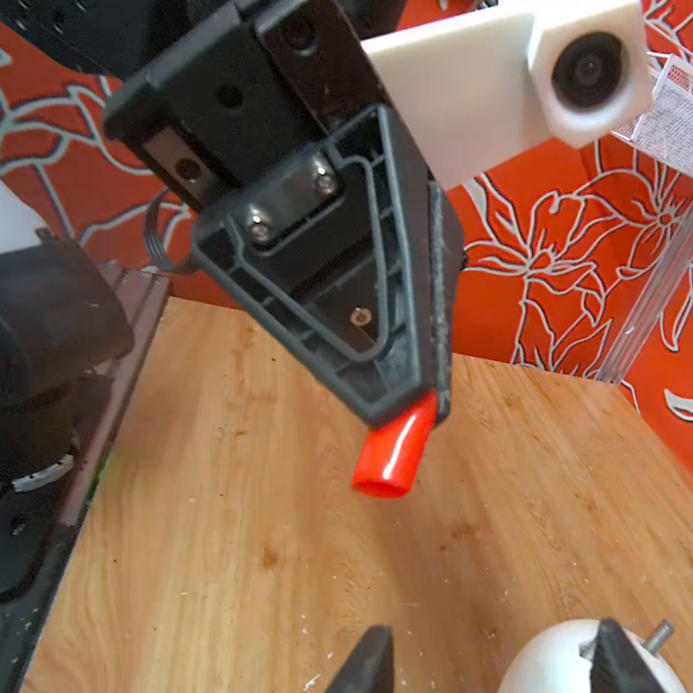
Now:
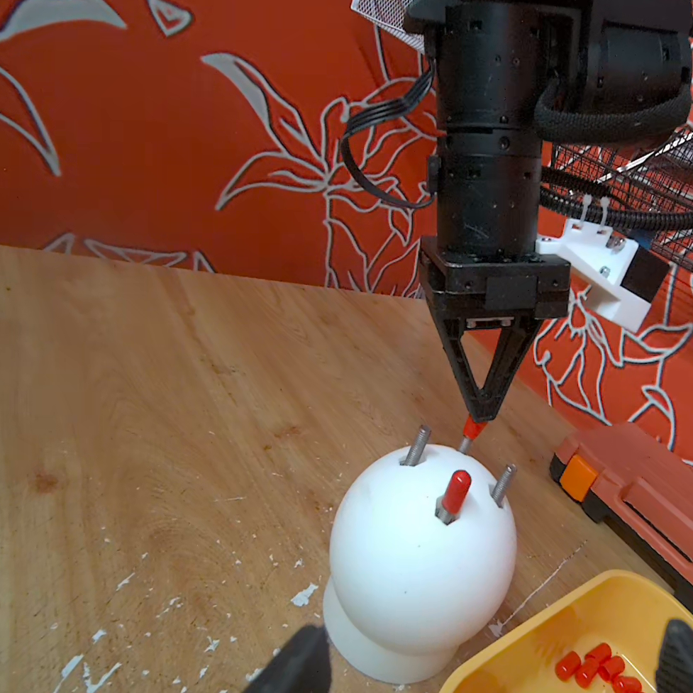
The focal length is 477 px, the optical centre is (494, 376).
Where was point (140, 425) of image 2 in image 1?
[346, 508]
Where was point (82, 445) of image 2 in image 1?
[301, 522]
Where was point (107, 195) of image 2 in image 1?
hidden
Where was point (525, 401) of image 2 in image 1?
out of view
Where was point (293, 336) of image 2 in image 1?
[479, 419]
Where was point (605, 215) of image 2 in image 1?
moved
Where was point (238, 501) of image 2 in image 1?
[412, 607]
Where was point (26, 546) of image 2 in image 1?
[247, 623]
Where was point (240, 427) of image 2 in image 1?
[423, 520]
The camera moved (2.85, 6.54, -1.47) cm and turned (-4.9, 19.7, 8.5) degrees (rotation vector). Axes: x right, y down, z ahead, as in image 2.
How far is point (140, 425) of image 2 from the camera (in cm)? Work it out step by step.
Match in image 1: (346, 508)
Lens distortion: small, but non-square pixels can throw off triangulation
Depth by eye ≈ 37.2 cm
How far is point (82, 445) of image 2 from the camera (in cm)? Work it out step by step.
Match in image 1: (301, 522)
Lens distortion: small, but non-square pixels can throw off triangulation
Depth by eye ≈ 33.5 cm
